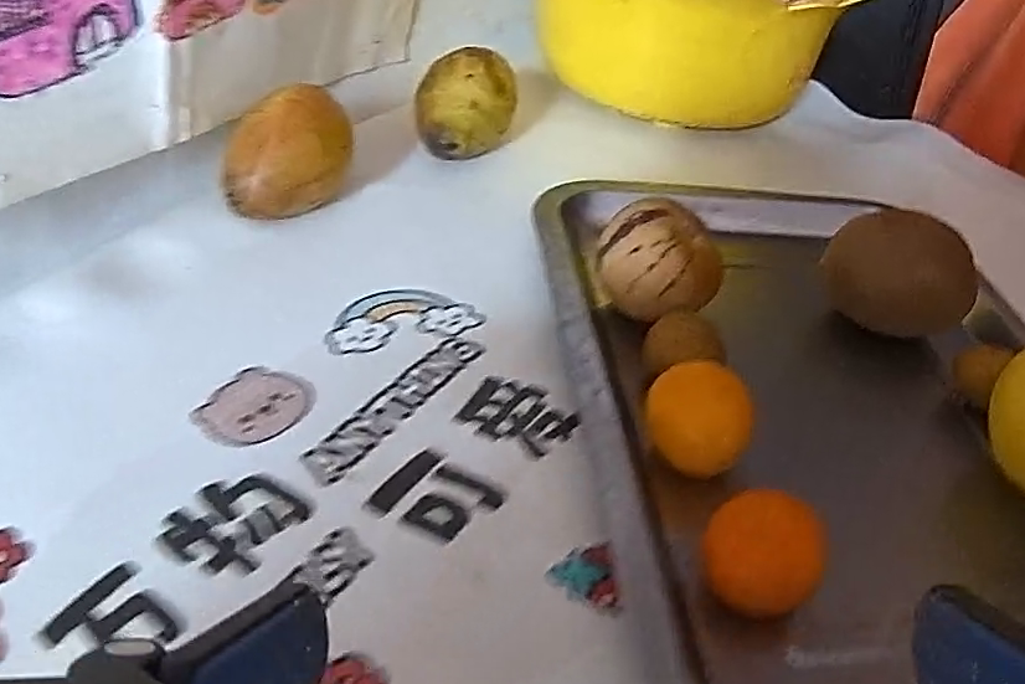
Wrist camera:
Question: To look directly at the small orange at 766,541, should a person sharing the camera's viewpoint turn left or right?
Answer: right

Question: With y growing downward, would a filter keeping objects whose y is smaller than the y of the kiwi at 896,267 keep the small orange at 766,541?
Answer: no

